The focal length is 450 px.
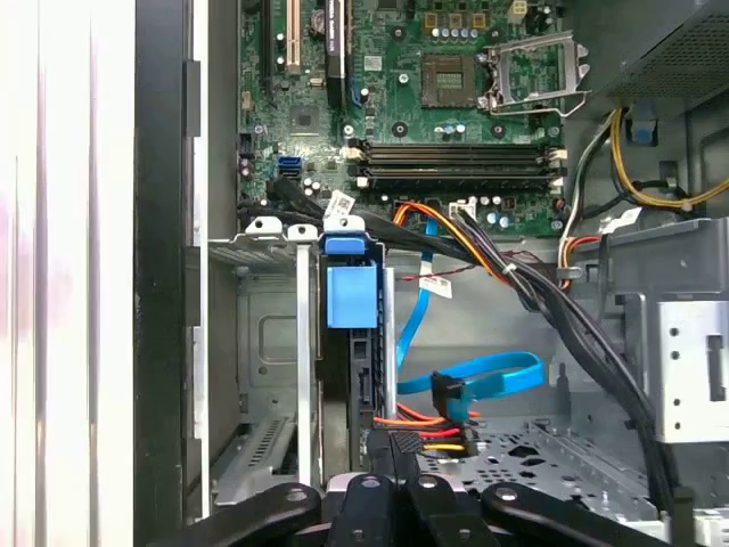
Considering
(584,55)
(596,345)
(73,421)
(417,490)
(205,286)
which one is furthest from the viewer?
(73,421)

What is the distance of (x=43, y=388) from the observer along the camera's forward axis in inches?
13.40

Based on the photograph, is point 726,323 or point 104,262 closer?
point 726,323

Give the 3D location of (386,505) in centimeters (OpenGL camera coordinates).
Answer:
(0.6, -5.2, -10.3)

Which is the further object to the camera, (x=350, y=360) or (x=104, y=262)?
(x=104, y=262)

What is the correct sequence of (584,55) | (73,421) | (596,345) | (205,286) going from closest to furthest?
(205,286)
(596,345)
(584,55)
(73,421)

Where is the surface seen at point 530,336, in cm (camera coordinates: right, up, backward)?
(13.2, -4.6, -35.5)

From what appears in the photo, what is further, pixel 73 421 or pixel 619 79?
pixel 73 421

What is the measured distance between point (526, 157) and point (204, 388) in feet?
0.90

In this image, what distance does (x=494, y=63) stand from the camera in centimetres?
33.9

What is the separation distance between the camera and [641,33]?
26.3 cm

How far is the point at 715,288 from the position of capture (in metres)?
0.20

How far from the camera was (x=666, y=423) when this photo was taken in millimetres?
192

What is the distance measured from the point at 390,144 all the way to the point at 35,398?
329mm

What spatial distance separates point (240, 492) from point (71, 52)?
1.177 feet

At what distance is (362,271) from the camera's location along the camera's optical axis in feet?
0.63

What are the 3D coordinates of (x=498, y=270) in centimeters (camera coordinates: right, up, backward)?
(8.5, 0.5, -28.2)

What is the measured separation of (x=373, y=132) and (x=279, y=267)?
0.12 metres

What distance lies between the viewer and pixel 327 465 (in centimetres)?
19.5

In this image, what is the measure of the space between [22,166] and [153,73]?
0.25 metres

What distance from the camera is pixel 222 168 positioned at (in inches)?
11.00

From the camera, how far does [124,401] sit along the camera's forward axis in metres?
0.34

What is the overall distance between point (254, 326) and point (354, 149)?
15.0 centimetres
